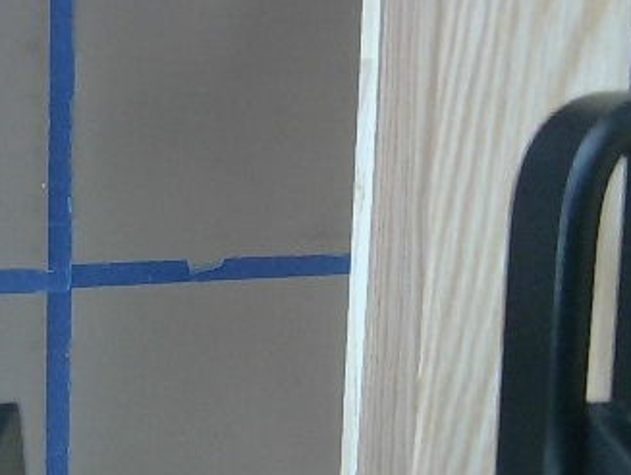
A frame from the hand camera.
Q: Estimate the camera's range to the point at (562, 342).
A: around 14.1 centimeters
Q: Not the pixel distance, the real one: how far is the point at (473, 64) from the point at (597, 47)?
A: around 5.2 centimeters
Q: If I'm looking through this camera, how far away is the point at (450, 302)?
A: around 30.4 centimeters
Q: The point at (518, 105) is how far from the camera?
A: around 25.8 centimeters
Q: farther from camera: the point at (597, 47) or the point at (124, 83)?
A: the point at (124, 83)
